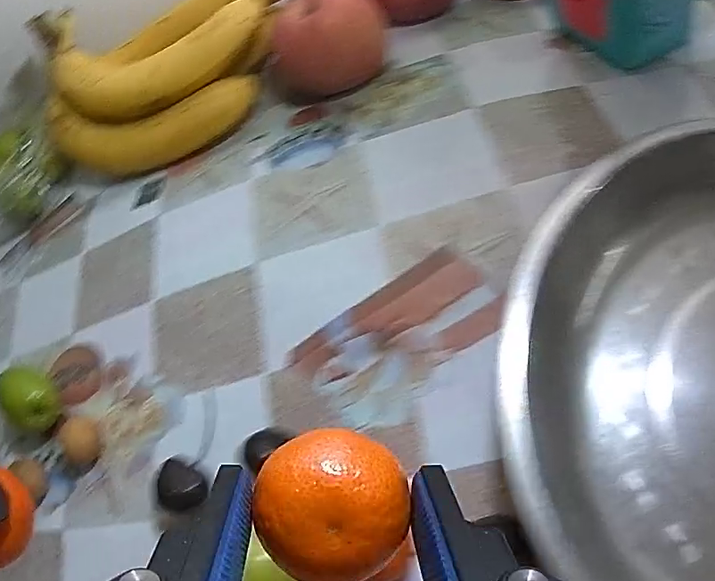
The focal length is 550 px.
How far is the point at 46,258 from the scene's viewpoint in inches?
13.88

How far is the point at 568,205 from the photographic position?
0.205 metres

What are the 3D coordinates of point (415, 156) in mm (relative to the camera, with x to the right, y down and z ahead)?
(31, -71, 283)

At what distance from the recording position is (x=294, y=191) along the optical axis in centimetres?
29.8

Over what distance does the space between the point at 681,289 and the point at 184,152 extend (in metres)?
0.301

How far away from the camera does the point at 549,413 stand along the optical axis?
183mm

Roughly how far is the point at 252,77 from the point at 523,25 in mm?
179

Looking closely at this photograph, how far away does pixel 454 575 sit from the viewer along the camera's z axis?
0.080 m

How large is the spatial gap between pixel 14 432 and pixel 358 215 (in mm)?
253

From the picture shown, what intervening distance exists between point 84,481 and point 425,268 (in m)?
0.210

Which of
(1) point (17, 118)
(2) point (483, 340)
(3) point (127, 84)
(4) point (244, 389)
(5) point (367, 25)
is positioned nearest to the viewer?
(2) point (483, 340)

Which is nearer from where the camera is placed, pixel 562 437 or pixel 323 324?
pixel 562 437

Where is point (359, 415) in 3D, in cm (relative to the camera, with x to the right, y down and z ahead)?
(0.1, 5.2, 22.5)

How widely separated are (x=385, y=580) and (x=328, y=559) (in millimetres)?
87

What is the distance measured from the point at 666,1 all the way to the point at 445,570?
0.298 metres

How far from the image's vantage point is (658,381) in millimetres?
191

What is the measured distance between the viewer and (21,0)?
0.359 m

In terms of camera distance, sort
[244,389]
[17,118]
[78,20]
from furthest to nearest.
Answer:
[17,118]
[78,20]
[244,389]

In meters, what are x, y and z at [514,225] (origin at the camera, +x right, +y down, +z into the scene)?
(0.072, -0.031, 0.244)

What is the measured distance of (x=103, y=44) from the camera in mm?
409

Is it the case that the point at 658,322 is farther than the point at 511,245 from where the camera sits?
No

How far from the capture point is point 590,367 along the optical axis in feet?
0.657
